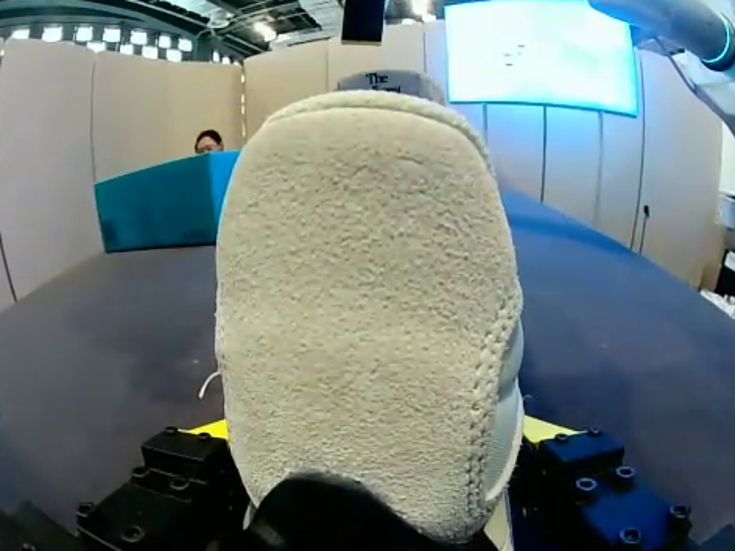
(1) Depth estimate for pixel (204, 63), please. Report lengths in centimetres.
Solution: 208.9 cm
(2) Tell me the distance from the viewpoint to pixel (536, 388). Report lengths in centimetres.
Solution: 15.4 cm
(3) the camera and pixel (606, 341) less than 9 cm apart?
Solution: no
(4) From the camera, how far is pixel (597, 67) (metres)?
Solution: 1.086 m
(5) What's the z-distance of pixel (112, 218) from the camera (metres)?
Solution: 0.470 m
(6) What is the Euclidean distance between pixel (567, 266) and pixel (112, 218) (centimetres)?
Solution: 72.2 cm
